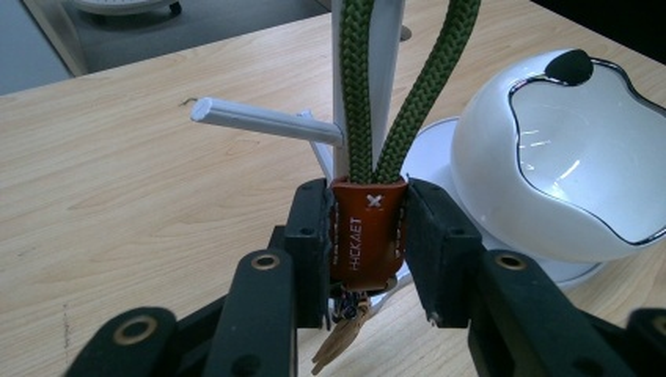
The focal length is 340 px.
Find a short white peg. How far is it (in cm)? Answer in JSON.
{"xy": [267, 121], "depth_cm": 9.2}
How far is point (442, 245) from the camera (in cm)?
7.5
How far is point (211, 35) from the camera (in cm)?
155.9
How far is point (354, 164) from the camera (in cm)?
9.6
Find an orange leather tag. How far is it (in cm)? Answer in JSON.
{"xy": [366, 231], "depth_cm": 9.5}
